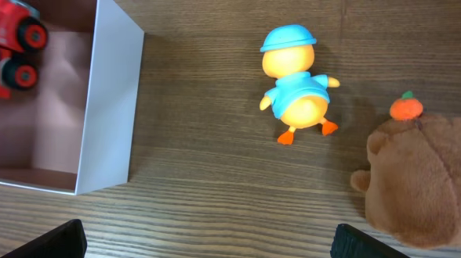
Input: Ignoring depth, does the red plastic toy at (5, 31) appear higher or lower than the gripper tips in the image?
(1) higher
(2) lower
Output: 1
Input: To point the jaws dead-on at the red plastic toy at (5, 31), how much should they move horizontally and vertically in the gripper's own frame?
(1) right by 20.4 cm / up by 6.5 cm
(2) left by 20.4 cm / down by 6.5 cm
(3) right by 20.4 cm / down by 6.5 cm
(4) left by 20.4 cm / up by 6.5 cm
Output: 4
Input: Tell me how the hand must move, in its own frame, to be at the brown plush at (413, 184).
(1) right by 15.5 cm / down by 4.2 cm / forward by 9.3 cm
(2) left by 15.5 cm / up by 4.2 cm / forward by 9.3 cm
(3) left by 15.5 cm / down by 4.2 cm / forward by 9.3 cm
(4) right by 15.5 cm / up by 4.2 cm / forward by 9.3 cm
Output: 1
